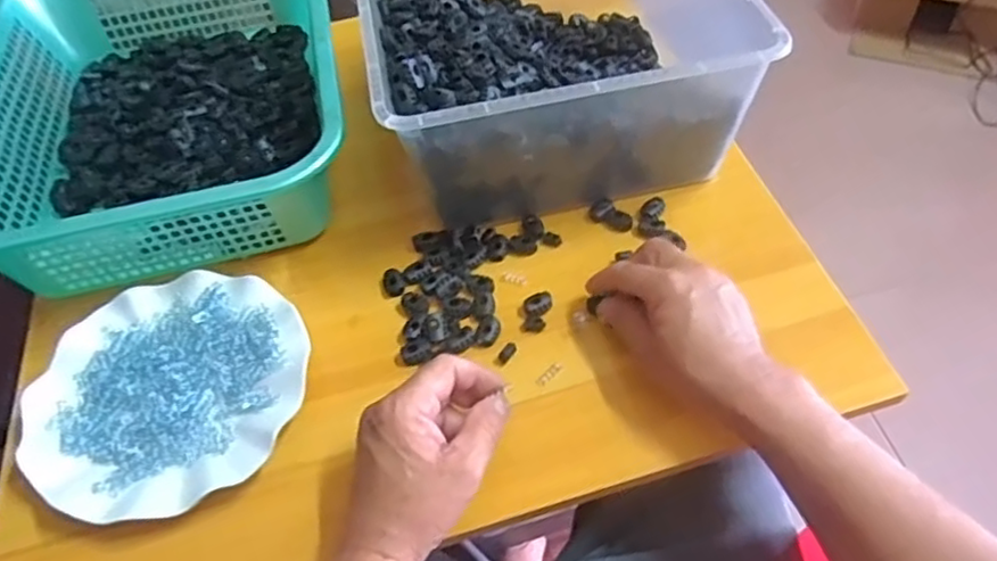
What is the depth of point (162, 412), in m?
0.488
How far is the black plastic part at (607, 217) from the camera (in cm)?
60.0
